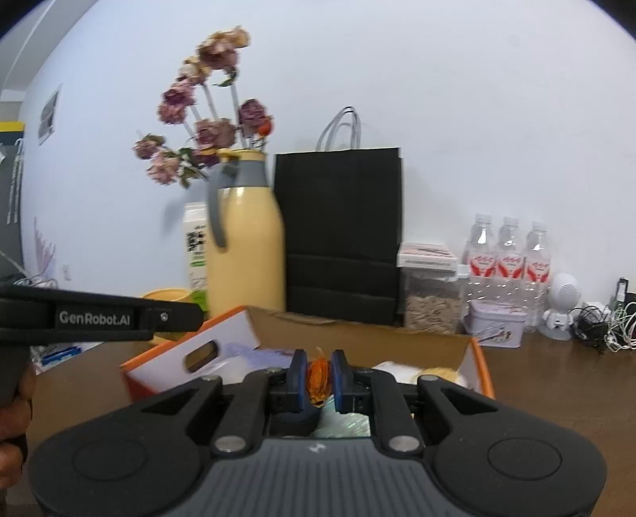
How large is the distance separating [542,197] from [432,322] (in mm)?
365

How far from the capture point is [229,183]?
1.406 feet

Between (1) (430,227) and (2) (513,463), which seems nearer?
(2) (513,463)

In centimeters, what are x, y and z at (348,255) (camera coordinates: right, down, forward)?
(5.3, -5.7, 52.2)

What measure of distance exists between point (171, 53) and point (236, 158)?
0.716m

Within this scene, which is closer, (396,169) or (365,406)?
(365,406)

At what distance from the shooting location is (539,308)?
46.7 cm

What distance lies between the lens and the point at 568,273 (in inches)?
18.52

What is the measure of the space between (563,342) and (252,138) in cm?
71.5

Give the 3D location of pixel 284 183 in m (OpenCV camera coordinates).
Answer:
(-0.067, -0.199, 0.543)

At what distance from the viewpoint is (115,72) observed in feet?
2.455

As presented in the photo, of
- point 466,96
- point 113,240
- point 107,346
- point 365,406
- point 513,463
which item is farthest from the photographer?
point 113,240

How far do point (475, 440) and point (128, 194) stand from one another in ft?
3.634

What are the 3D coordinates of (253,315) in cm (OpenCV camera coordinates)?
(-9.5, 4.1, 42.0)

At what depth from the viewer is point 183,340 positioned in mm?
312

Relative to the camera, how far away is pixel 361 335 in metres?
0.368

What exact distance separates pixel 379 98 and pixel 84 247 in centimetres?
129.6

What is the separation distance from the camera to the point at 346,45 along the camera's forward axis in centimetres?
51.1

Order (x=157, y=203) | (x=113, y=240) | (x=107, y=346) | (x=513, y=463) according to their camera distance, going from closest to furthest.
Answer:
(x=513, y=463) < (x=107, y=346) < (x=157, y=203) < (x=113, y=240)

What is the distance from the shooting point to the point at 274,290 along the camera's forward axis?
1.570ft

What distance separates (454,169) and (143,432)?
0.622 meters

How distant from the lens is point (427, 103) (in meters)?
0.498

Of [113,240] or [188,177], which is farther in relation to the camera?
[113,240]
